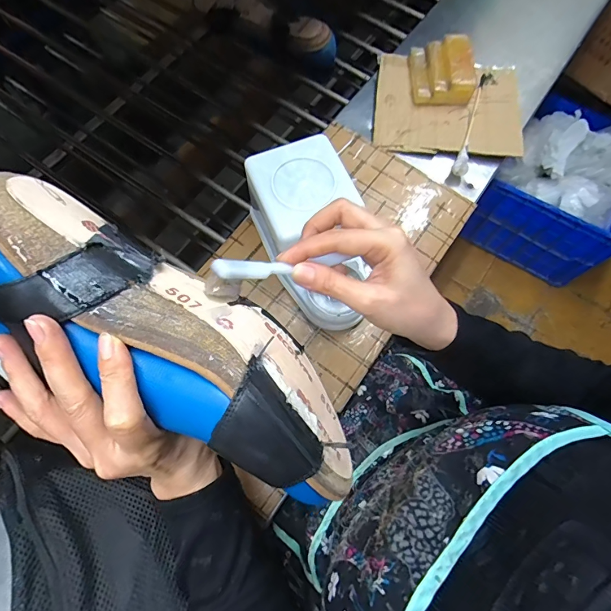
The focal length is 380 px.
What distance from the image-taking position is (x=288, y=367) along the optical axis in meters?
0.23

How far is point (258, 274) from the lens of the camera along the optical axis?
0.24 m

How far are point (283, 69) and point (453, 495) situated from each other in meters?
0.70

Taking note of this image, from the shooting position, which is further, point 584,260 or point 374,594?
point 584,260

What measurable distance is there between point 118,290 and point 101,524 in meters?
0.24

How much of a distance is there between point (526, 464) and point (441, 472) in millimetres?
48

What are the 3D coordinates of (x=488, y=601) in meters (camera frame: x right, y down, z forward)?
(0.080, 0.130, 0.167)

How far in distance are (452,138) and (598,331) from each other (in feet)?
3.88

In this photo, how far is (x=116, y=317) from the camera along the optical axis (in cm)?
19.4

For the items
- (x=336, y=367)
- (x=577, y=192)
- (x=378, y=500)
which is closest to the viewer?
(x=378, y=500)

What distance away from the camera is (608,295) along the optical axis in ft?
4.51

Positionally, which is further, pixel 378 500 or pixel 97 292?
pixel 378 500

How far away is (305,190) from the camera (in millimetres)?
393

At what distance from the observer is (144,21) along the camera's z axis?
3.650ft

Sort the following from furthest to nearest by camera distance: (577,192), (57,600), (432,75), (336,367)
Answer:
(577,192), (432,75), (336,367), (57,600)

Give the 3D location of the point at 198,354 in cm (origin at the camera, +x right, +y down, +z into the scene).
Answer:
(-5.3, 2.5, 19.1)

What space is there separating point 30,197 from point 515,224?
1.34m

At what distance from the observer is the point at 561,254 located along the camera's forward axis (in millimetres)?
1241

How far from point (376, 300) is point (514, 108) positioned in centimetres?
49.5

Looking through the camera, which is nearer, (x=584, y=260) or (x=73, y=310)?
(x=73, y=310)

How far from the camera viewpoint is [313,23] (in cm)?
60.9

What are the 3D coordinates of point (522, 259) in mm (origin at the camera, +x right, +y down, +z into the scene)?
(770, -163, 1359)

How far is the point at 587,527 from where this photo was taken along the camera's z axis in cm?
16.7
